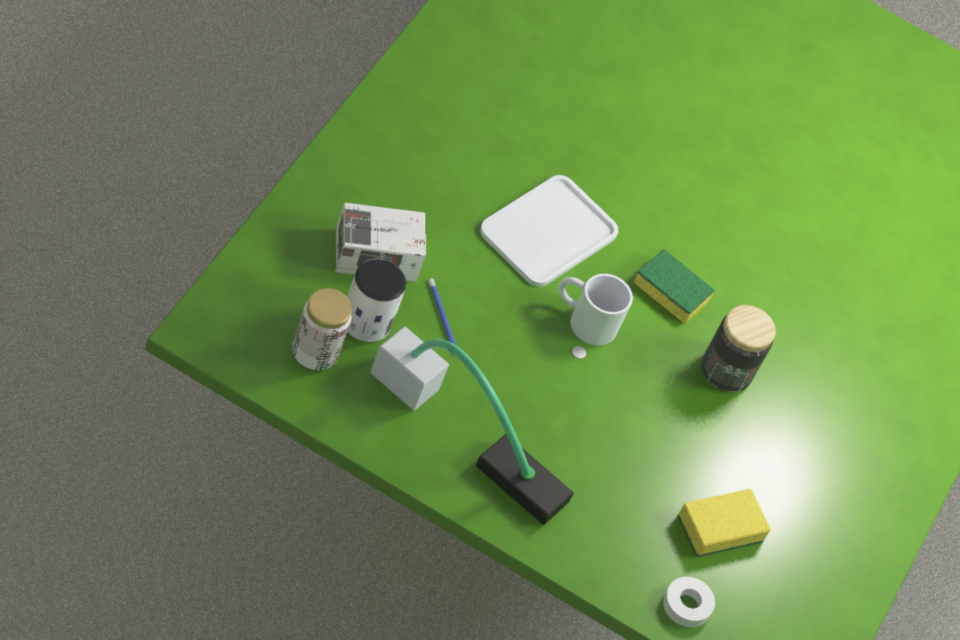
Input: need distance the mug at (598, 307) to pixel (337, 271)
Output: 0.39 m
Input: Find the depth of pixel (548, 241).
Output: 3.94 m
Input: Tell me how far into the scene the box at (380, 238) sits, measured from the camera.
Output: 3.79 m
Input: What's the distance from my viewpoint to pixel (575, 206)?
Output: 3.99 m
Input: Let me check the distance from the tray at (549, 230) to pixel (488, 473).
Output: 0.46 m
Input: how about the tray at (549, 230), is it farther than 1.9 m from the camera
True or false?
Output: true
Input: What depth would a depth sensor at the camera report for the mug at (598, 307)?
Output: 3.89 m
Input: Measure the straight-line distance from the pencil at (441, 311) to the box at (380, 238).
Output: 0.14 m
